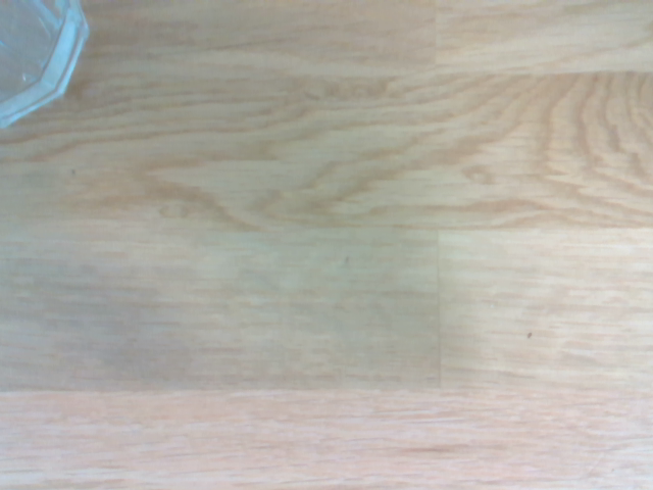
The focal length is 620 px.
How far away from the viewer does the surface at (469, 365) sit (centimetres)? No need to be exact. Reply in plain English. The surface at (469, 365) has a depth from the camera of 20 cm.
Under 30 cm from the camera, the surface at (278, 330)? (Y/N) Y
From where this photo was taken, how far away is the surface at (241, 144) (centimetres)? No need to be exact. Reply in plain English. The surface at (241, 144) appears at a camera distance of 20 cm.
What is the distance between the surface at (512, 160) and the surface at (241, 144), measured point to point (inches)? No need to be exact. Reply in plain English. A string stretched from the surface at (512, 160) to the surface at (241, 144) would measure 3 in.
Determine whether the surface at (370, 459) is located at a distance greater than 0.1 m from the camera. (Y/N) Y
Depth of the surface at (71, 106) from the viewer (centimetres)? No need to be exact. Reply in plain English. Looking through the camera, the surface at (71, 106) is about 20 cm away.
